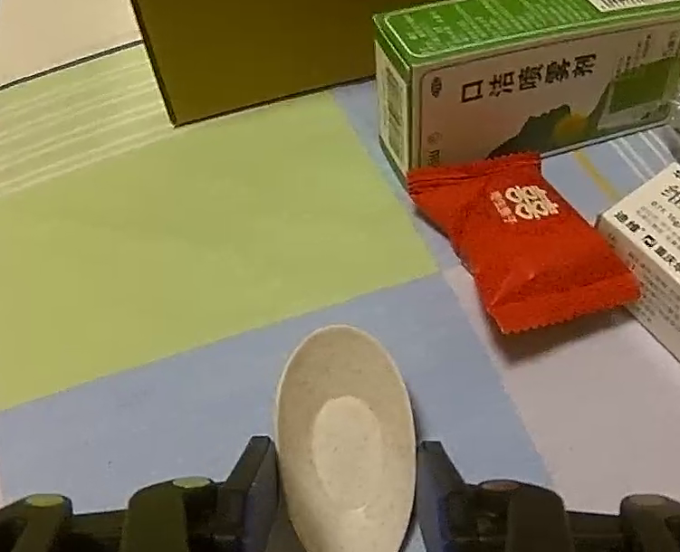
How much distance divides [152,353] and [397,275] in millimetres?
79

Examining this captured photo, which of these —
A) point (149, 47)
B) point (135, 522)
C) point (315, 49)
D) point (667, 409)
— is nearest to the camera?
point (135, 522)

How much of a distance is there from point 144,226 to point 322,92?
3.49 inches

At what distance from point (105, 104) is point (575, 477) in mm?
229

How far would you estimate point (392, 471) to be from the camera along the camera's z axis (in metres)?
0.154

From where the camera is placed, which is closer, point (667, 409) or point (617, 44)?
point (667, 409)

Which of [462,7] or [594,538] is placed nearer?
[594,538]

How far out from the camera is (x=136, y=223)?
0.228 metres

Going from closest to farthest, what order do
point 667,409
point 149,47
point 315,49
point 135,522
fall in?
point 135,522 < point 667,409 < point 149,47 < point 315,49

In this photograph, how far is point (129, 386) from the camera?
192 mm

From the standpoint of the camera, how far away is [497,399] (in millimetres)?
182

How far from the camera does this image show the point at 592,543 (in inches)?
3.64

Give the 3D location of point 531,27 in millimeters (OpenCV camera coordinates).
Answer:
(58, -76, 190)

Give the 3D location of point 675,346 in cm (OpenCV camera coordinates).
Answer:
(9.9, 2.0, 18.1)

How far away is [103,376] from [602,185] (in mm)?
179

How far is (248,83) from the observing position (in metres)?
0.248

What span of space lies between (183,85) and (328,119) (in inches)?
2.21

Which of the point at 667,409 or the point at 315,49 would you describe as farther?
the point at 315,49

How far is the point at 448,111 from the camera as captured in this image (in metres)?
0.200

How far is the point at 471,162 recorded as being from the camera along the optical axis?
22.1cm

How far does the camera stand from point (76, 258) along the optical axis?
222 millimetres

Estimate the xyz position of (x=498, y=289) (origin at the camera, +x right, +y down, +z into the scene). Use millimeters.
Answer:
(42, 3, 177)

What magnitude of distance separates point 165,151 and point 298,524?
6.09 inches
